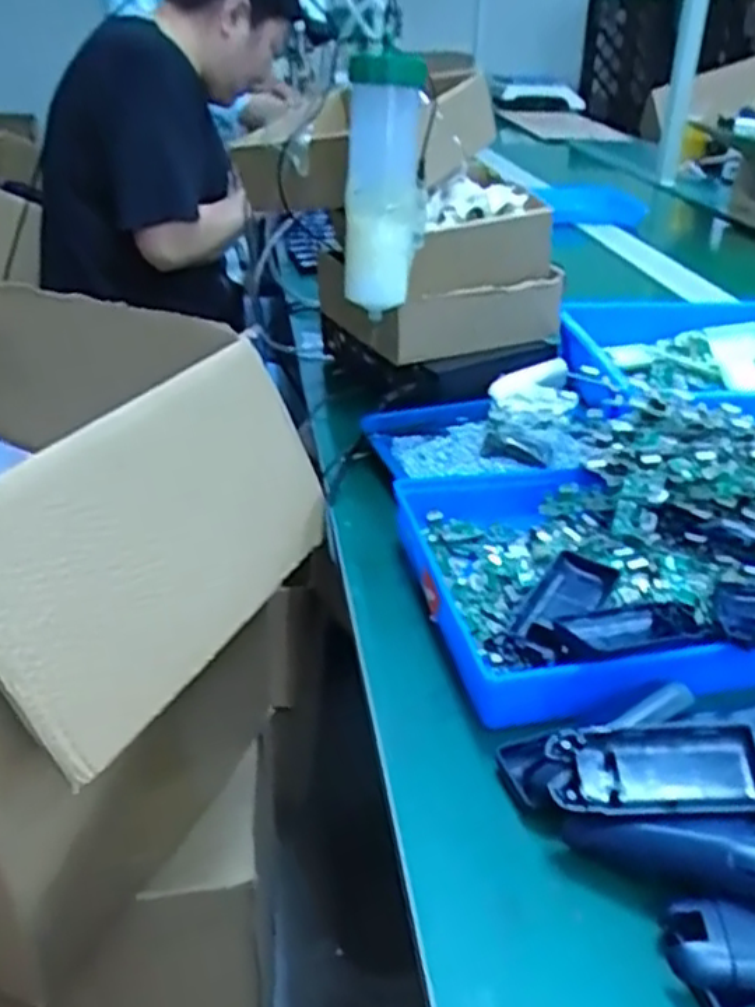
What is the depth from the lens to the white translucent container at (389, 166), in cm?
73.6
